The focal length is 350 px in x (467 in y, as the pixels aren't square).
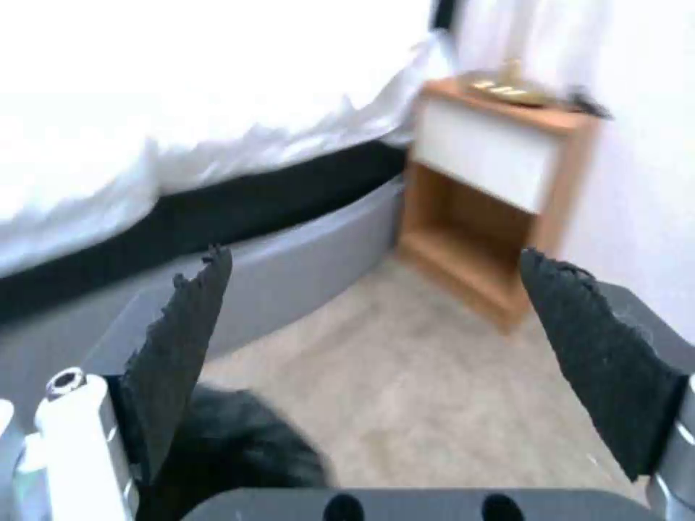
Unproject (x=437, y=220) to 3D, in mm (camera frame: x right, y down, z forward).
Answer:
(318, -110, 1242)

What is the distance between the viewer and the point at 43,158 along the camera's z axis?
44.9 cm

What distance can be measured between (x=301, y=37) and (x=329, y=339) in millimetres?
523

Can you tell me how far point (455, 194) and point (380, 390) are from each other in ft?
2.26

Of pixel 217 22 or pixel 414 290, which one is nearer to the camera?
pixel 217 22

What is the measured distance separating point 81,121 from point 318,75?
0.44 m

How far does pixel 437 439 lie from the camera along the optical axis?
28.09 inches

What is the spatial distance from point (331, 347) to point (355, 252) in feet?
0.80

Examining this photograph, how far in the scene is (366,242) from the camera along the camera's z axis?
1.05 m

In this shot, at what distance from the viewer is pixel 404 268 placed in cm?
114.8

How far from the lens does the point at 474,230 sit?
3.995 feet

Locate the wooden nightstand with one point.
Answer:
(485,196)

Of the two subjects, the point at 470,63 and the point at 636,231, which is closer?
the point at 636,231

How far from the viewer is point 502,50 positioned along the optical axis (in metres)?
1.10

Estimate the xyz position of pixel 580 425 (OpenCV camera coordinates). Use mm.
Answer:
(517, 274, 774)

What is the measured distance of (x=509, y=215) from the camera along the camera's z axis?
3.742ft

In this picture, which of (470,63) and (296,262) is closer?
(296,262)

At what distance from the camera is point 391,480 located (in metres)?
0.64
